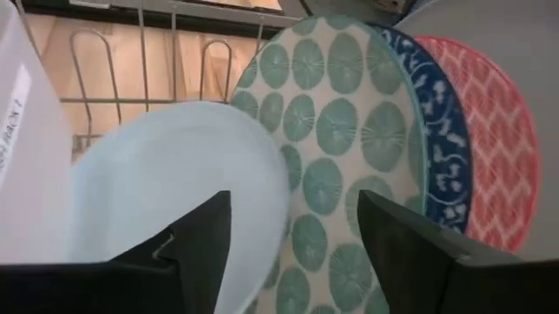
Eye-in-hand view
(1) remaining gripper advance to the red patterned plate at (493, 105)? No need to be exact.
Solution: The red patterned plate at (493, 105): 7 cm.
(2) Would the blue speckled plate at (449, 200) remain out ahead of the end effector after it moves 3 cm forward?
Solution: no
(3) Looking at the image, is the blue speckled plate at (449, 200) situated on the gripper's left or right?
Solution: I'd say right.
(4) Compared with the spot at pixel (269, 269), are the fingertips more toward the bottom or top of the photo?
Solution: The fingertips are closer to the top edge than the spot at pixel (269, 269).
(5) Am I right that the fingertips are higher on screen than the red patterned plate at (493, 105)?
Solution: No.
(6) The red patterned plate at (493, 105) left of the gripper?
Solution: no
